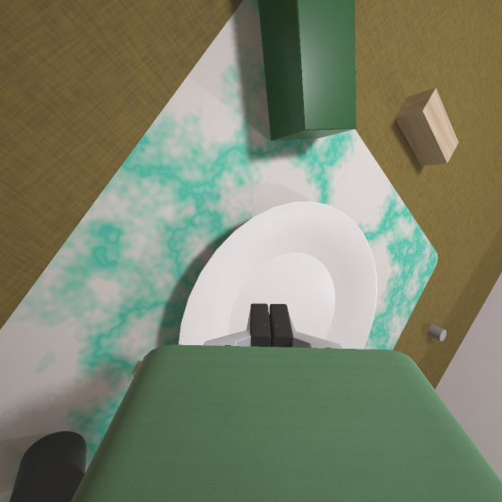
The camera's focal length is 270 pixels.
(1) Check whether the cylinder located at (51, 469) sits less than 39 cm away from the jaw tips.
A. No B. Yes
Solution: B.
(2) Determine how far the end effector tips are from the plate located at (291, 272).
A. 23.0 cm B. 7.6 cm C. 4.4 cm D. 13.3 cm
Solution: D.
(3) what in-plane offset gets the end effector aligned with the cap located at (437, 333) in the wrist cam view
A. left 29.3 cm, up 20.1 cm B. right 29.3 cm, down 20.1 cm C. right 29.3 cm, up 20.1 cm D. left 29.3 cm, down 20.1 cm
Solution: B.
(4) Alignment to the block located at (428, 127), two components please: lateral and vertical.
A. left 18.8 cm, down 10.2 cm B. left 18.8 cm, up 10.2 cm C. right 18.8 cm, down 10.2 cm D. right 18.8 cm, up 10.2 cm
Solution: D.
